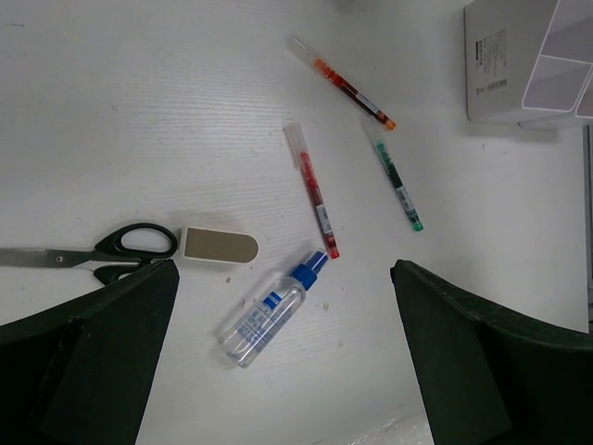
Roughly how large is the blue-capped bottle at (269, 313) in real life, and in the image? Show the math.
Actual size ≈ 12.8 cm
Endpoints: (231, 357), (323, 251)
Size in the image = sqrt((323 - 231)^2 + (357 - 251)^2) = 140 px
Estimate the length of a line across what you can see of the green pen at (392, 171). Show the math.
Actual size ≈ 14.2 cm
Endpoints: (366, 117), (421, 230)
Size in the image = sqrt((421 - 366)^2 + (230 - 117)^2) = 126 px
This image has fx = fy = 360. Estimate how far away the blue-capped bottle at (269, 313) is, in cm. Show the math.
Depth = focal length * actual size / size in the image = 360 * 12.8 / 140 = 32.9 cm
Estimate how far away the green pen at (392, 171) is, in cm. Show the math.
Depth = focal length * actual size / size in the image = 360 * 14.2 / 126 = 40.6 cm
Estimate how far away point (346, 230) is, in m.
0.384
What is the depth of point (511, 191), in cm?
48.8
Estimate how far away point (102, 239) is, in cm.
28.7
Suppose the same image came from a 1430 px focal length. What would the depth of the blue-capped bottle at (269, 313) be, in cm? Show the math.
Depth = focal length * actual size / size in the image = 1430 * 12.8 / 140 = 130.7 cm
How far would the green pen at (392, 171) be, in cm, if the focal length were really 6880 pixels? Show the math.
Depth = focal length * actual size / size in the image = 6880 * 14.2 / 126 = 775.4 cm
